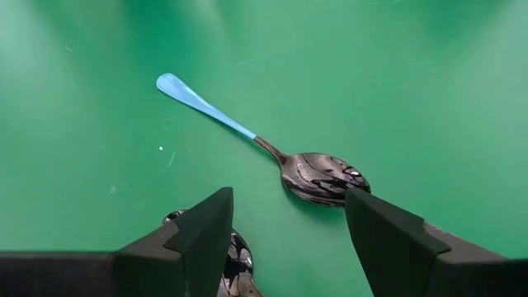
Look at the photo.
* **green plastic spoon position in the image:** No green plastic spoon in this image
